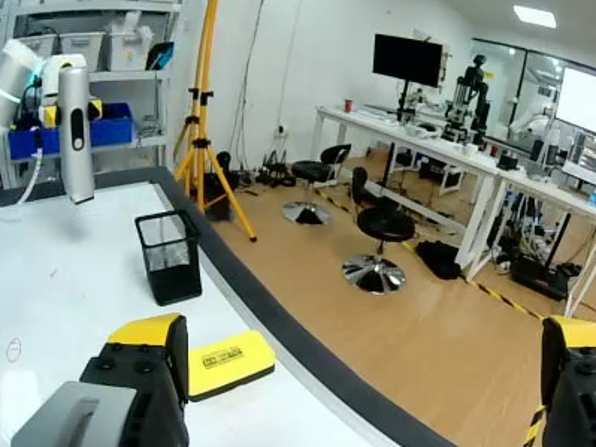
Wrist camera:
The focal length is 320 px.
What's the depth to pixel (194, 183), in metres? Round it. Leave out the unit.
2.07
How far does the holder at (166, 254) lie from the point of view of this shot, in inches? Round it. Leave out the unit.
14
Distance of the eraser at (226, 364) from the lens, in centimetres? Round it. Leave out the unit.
30
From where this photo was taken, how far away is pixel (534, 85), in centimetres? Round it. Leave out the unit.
391
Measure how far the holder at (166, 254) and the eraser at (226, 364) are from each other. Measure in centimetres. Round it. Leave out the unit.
15
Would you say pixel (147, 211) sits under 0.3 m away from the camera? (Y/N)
N
